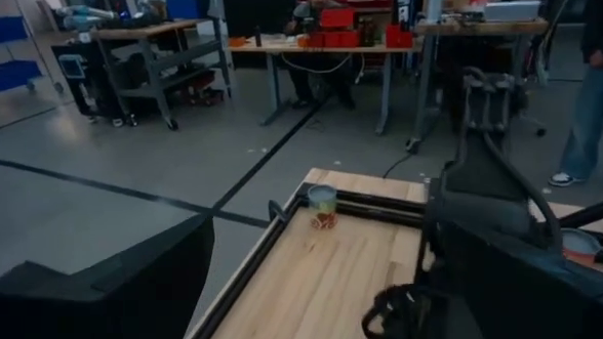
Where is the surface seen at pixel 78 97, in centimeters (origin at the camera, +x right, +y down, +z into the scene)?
(-276.4, -88.9, 413.1)

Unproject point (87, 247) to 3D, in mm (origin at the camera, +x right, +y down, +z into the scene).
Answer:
(-1428, 521, 2207)

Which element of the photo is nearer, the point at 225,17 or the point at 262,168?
the point at 262,168

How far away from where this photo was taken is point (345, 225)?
779mm

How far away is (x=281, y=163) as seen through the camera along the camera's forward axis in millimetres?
2950

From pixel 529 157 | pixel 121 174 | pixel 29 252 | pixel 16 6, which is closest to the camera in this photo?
pixel 29 252

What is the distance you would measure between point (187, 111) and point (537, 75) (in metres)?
4.03

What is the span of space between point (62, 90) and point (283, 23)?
157.26 inches

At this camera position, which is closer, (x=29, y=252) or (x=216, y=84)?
(x=29, y=252)

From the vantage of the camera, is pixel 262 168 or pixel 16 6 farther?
pixel 16 6

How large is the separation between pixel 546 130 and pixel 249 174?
2.68m

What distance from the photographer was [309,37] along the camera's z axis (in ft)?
10.18

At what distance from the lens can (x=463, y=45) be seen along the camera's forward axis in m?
2.60

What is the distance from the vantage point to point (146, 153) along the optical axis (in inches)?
132.62

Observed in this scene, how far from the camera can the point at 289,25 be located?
10.863ft

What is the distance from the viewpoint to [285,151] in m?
3.16

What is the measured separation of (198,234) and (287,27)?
3.57m

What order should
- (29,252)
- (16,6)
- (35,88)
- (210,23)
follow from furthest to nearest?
(35,88) > (16,6) > (210,23) > (29,252)

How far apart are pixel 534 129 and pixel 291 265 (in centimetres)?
322.6

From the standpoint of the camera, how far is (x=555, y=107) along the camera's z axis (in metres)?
3.40

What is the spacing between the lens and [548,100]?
11.610ft

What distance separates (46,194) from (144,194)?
909 mm

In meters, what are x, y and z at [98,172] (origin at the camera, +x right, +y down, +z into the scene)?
(-1.890, 0.029, 3.102)
